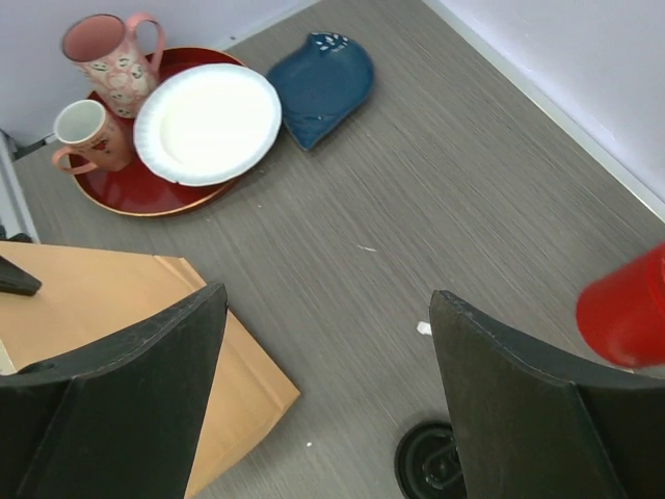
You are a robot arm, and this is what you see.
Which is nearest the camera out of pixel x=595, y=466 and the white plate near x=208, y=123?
Pixel x=595, y=466
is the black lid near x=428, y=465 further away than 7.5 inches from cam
Yes
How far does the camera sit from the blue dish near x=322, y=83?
23.6 inches
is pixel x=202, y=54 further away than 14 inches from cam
Yes
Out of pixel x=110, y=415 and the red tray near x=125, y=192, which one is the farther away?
The red tray near x=125, y=192
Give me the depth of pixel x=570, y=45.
20.8 inches
